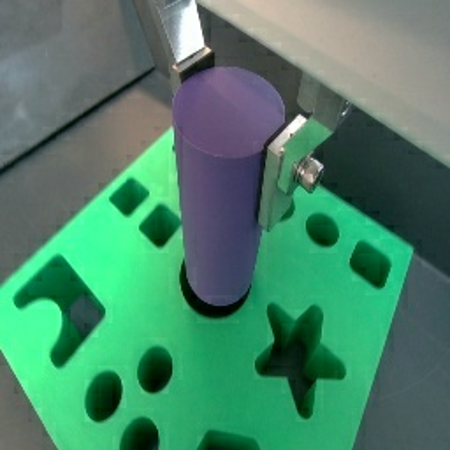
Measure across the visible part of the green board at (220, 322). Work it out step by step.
Actual size ≈ 24.9 cm
Opposite edges: (27, 263), (374, 370)
Apparent size = √((374 − 27)² + (370 − 263)²) = 363 px
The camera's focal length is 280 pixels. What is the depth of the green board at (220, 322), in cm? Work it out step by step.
Distance from the camera = focal length × actual size ÷ apparent size = 280 × 24.9 ÷ 363 = 19.2 cm
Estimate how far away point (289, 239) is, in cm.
21.6
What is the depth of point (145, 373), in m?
0.180
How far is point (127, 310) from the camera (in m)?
0.188
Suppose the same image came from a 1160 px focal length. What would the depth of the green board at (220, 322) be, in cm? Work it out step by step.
Distance from the camera = focal length × actual size ÷ apparent size = 1160 × 24.9 ÷ 363 = 79.6 cm
